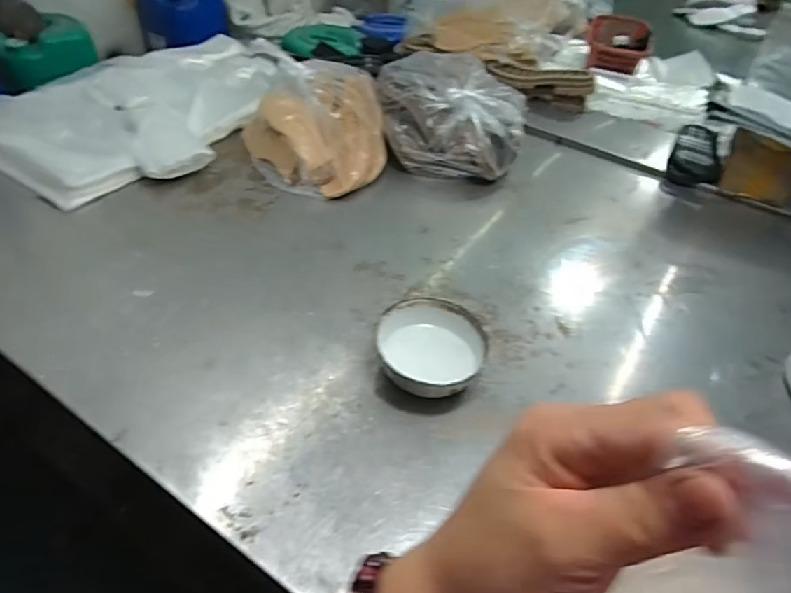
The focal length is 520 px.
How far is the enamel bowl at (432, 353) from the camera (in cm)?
70.7
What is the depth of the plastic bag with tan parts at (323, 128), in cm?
103.5
